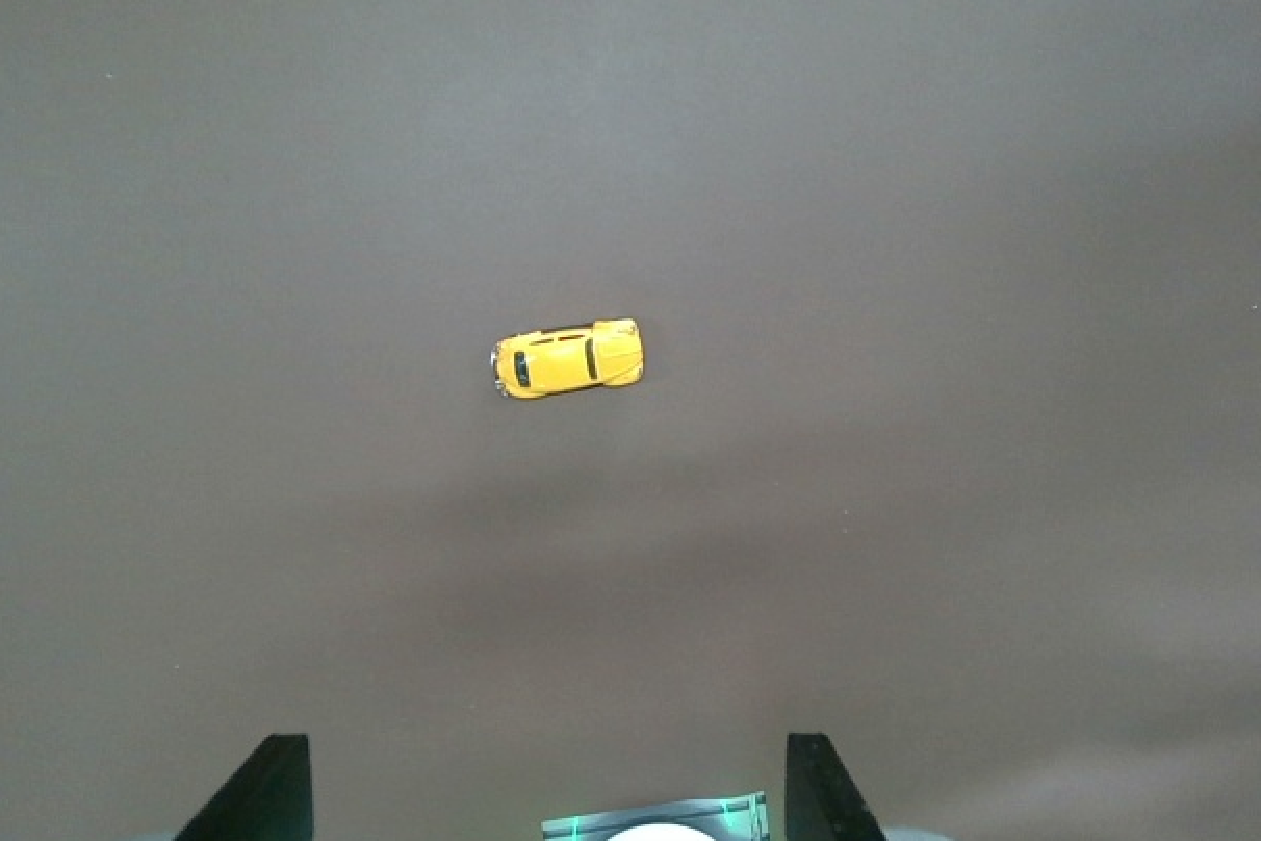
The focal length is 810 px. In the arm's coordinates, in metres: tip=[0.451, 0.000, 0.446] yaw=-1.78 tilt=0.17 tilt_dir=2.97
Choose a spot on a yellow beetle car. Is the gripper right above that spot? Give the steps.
Yellow beetle car: pixel (546, 361)
Going straight down, the gripper lands at: (581, 374)
Offset right in the image ≈ -0.025 m
Offset up in the image ≈ 0.011 m
Image right, in the arm's axes = (cos(yaw), sin(yaw)) = (cos(-1.78), sin(-1.78)) = (-0.208, -0.978)
Image up, in the arm's axes = (-sin(yaw), cos(yaw)) = (0.978, -0.208)
Move = offset right * image right + offset up * image up = -0.025 * (-0.208, -0.978) + 0.011 * (0.978, -0.208) = (0.016, 0.022) m
Goal = tip + move = (0.451, 0.000) + (0.016, 0.022) = (0.467, 0.022) m
Length of the move = sqrt(0.016^2 + 0.022^2) = 0.027 m
Lined up (within 0.02 m)? 0.027 >= 0.02, so no
